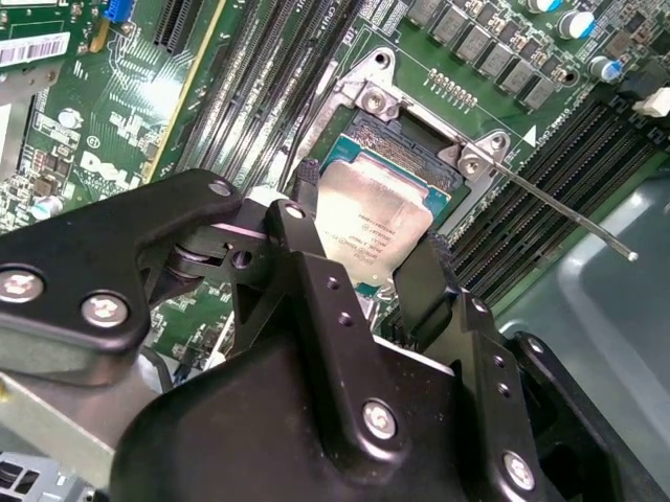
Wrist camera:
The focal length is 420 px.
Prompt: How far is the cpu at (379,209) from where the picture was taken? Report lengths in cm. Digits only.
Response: 14.4

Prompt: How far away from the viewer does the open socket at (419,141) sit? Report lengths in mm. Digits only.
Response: 163

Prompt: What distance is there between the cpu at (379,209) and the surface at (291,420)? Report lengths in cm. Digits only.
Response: 9.4

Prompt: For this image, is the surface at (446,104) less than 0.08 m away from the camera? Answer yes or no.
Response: No

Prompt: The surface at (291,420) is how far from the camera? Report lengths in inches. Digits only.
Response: 2.4

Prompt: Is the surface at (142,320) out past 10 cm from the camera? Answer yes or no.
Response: No

